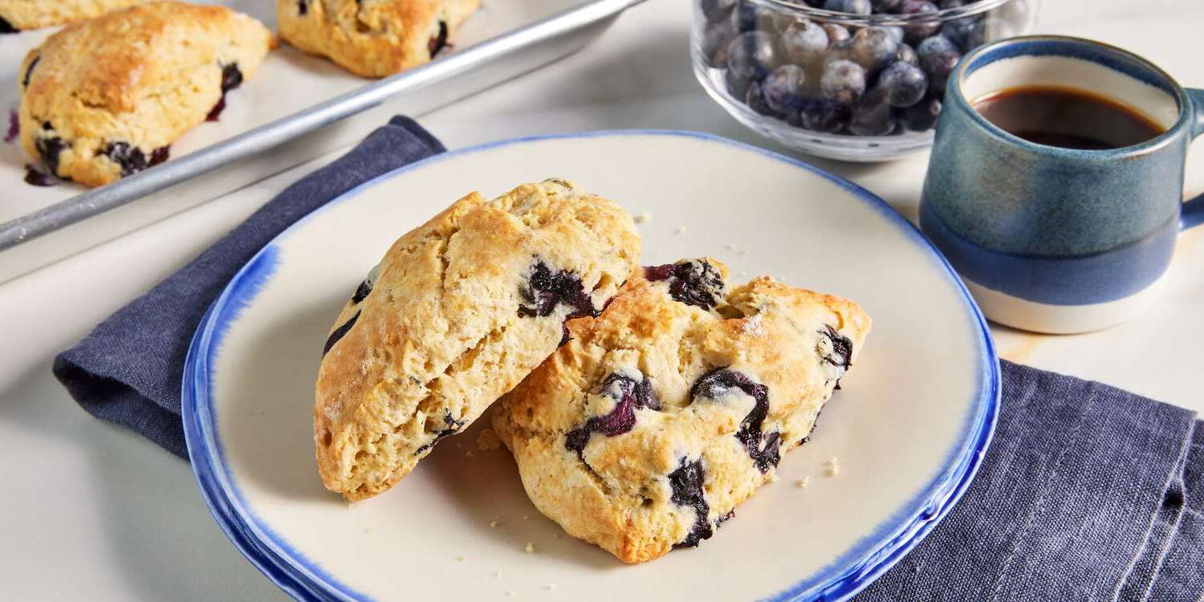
distance camera to the baked blueberry near (621,411) (centimetres):
42
the point at (63,251) vs the point at (891,475) farther:
point at (63,251)
depth reading for the point at (73,170) (centimetres):
60
camera range to the point at (93,161) (centimetres):
60
the baked blueberry near (621,411)–the point at (891,475) distance (centimetres):
7
the point at (93,161) to the point at (63,251) dist (centimetres):
5
